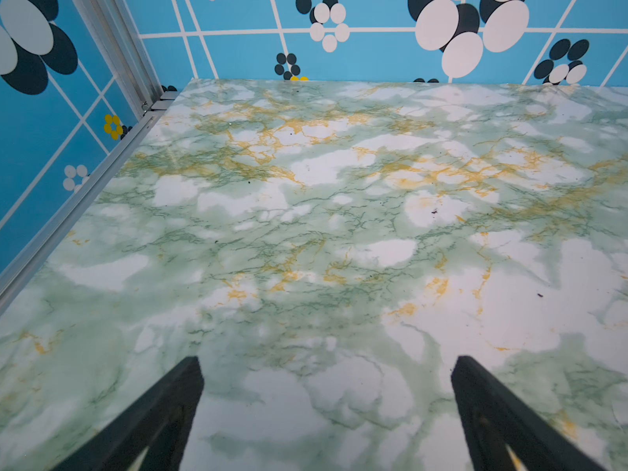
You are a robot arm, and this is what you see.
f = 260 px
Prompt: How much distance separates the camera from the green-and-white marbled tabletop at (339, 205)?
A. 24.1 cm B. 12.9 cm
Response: A

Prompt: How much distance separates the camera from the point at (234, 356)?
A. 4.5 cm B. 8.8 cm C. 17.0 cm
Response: C

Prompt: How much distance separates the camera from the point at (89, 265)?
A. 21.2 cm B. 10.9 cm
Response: A

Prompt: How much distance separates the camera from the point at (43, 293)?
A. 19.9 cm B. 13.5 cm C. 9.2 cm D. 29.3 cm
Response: A

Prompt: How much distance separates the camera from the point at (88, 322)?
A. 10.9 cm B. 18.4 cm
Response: B

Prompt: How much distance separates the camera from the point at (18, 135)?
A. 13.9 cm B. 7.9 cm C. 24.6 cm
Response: C

